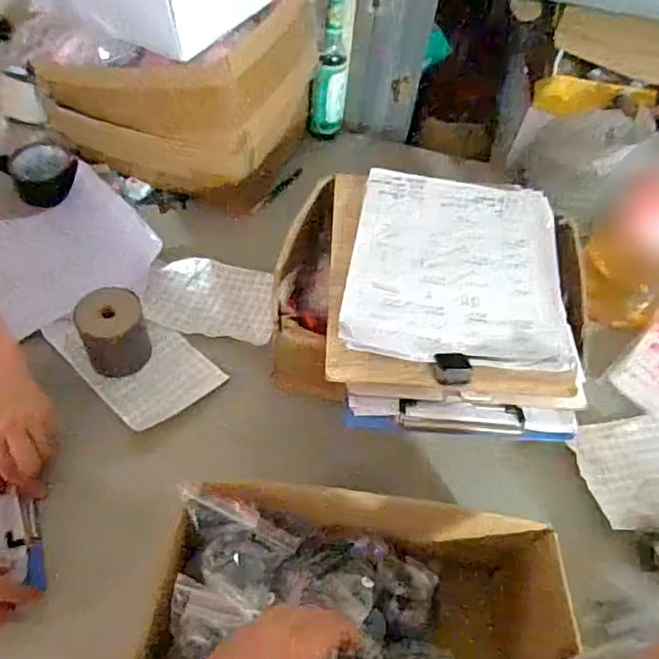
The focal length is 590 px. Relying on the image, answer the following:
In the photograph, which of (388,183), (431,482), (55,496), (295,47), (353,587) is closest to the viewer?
(353,587)

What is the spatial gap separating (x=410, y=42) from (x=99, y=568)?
33.73 inches

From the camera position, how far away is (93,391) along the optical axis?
2.193 ft

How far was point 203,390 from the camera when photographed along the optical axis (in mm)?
693

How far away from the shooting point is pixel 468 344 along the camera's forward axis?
1.857 ft

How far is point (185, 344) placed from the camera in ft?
2.415

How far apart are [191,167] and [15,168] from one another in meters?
0.277

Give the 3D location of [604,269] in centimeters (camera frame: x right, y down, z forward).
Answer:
(38.1, -8.3, 85.2)

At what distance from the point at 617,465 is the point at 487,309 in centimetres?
24.9

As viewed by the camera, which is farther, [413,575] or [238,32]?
[238,32]

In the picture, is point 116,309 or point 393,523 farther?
point 116,309

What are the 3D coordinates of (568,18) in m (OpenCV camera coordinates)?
(0.382, -0.497, 0.999)

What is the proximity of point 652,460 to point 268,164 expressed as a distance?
2.089 ft

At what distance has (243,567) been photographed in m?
0.460

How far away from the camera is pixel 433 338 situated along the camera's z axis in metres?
0.569

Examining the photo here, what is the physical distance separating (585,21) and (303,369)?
0.785 meters

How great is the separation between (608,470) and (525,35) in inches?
30.44

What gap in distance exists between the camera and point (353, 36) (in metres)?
0.937

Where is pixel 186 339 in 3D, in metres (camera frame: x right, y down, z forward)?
(-0.183, 0.013, 0.741)

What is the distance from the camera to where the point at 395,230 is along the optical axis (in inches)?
26.51

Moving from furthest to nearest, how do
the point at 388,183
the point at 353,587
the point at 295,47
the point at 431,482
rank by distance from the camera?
1. the point at 295,47
2. the point at 388,183
3. the point at 431,482
4. the point at 353,587

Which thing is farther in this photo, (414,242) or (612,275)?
(612,275)

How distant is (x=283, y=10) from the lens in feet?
2.603
